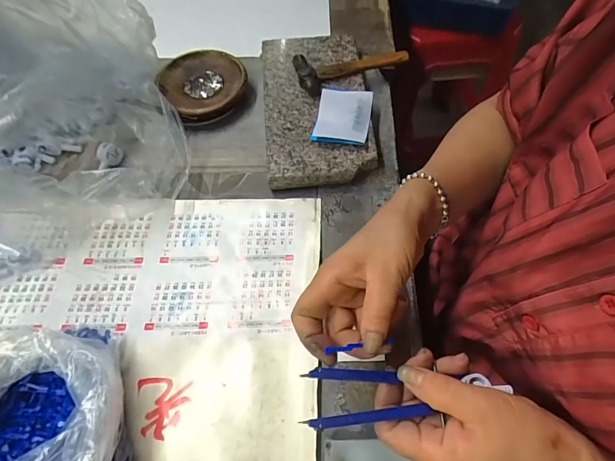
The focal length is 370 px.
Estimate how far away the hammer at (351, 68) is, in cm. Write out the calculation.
Edges: (292, 61), (409, 58)
Physical span parallel to the image plane ≈ 15.7 cm
Apparent span = √((409 - 292)² + (61 - 58)²) = 117 px
Depth = focal length × physical span / apparent span = 370 × 15.7 / 117 = 49.6 cm
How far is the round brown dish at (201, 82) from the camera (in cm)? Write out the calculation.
Edges: (156, 83), (247, 83)
Physical span parallel to the image plane ≈ 12.2 cm
Apparent span = 247 - 156 = 91 px
Depth = focal length × physical span / apparent span = 370 × 12.2 / 91 = 49.6 cm
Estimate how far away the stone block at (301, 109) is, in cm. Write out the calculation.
Edges: (318, 36), (318, 186)
Physical span parallel to the image plane ≈ 19.6 cm
Apparent span = 186 - 36 = 150 px
Depth = focal length × physical span / apparent span = 370 × 19.6 / 150 = 48.3 cm
